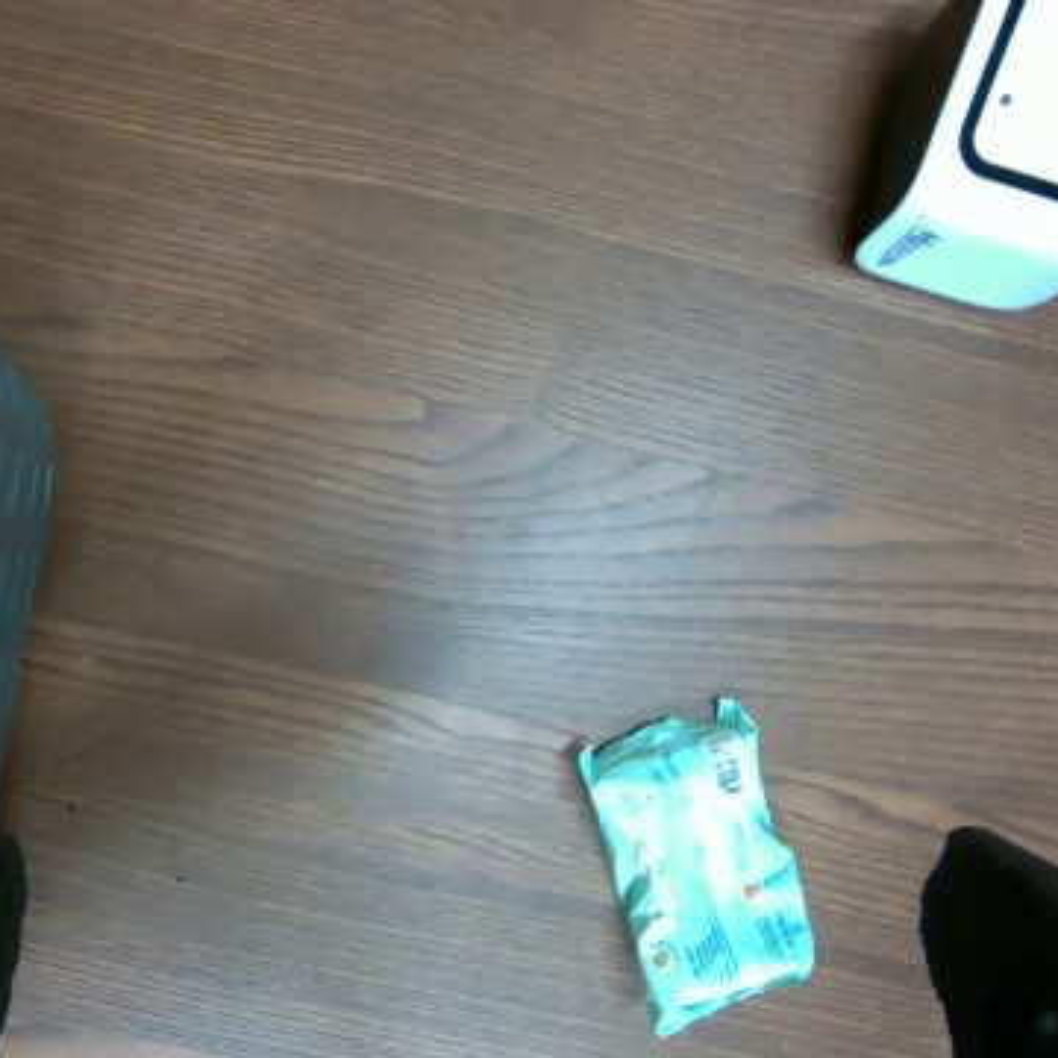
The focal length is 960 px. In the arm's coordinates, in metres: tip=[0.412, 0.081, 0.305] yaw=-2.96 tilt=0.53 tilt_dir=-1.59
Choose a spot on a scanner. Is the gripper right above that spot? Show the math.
Scanner: at (1033, 133)
Spot straight below the gripper: (374, 654)
Error right in the picture ≈ 0.248 m
Error up in the picture ≈ 0.205 m
Picture right, in the arm's axes = (cos(yaw), sin(yaw)) = (cos(-2.96), sin(-2.96)) = (-0.984, -0.181)
Picture up, in the arm's axes = (-sin(yaw), cos(yaw)) = (0.181, -0.984)
Move = error right * picture right + error up * picture up = 0.248 * (-0.984, -0.181) + 0.205 * (0.181, -0.984) = (-0.207, -0.247) m
Goal = tip + move = (0.412, 0.081) + (-0.207, -0.247) = (0.205, -0.166) m
Distance to move = sqrt((-0.207)^2 + (-0.247)^2) = 0.322 m
Lined up (within 0.02 m)? 0.322 >= 0.02, so no
